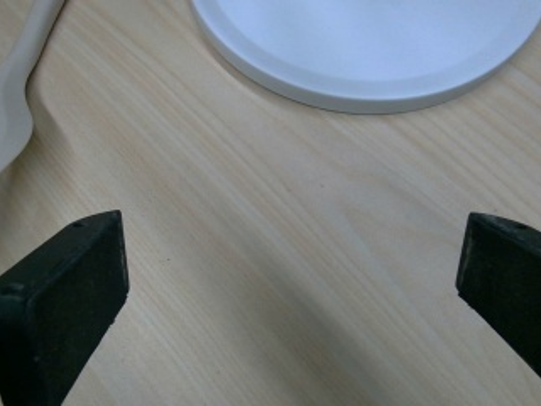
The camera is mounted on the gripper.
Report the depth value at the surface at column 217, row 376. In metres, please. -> 0.155 m.
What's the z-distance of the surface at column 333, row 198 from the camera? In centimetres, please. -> 17.9 cm.
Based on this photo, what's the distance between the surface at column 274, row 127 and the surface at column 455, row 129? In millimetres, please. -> 93 mm.
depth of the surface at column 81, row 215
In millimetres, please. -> 176 mm.
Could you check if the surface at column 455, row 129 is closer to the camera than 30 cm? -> Yes.
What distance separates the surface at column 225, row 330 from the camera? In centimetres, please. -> 16.1 cm.
